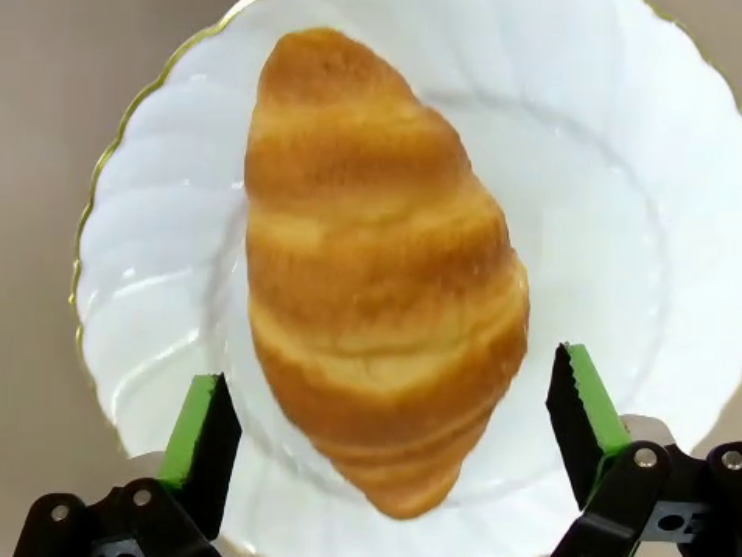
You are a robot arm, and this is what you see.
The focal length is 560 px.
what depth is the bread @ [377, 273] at ~11.2 centimetres.
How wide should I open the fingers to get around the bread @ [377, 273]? ~6.6 centimetres.
